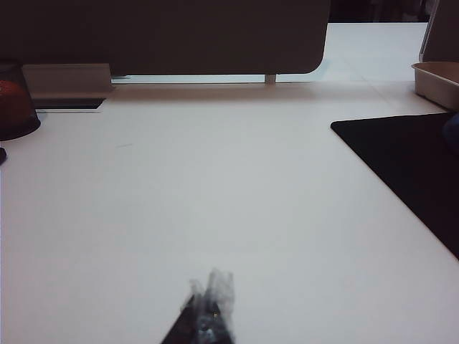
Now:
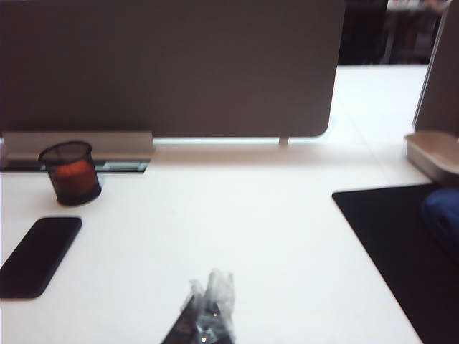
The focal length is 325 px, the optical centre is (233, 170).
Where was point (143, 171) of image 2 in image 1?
[96, 107]
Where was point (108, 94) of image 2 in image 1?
[52, 12]
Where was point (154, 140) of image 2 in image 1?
[113, 79]
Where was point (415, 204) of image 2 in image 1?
[433, 132]
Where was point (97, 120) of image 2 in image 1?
[41, 48]
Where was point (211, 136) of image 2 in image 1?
[183, 70]
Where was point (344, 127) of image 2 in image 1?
[339, 68]
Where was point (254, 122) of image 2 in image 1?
[235, 52]
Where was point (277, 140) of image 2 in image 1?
[262, 77]
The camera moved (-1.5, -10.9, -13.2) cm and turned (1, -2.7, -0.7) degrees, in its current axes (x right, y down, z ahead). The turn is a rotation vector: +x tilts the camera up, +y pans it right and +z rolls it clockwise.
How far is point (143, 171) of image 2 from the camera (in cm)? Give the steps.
Match in image 1: (96, 107)
Lens distortion: small
With the camera's turn undone = (96, 107) rotated by (-1, 2.7, 0.7) degrees = (115, 112)
Disparity in y = 112 − 171 = -59 px
Pixels from centre = 112 − 170 = -58 px
Depth = (focal length × move down − pixels from centre × move ahead) / disparity = (325 × (-10.9) − (-58) × (-13.2)) / (-59) = (-3542.5 − 765.6) / (-59) = -4308.1 / (-59) = 73.0 cm
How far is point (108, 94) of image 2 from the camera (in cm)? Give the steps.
Match in image 1: (52, 12)
Lens distortion: small
With the camera's turn undone = (52, 12) rotated by (-1, 2.7, 0.7) degrees = (75, 21)
Disparity in y = 21 − 94 = -73 px
Pixels from centre = 21 − 170 = -149 px
Depth = (focal length × move down − pixels from centre × move ahead) / disparity = (325 × (-10.9) − (-149) × (-13.2)) / (-73) = (-3542.5 − 1966.8) / (-73) = -5509.3 / (-73) = 75.5 cm
